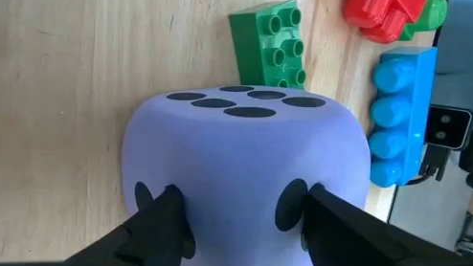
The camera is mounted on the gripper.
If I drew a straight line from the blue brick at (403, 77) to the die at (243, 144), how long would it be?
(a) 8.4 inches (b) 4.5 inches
a

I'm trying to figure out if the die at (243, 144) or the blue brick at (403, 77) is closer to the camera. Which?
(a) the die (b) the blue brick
a

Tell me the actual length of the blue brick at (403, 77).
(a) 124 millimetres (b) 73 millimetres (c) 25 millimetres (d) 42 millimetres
a

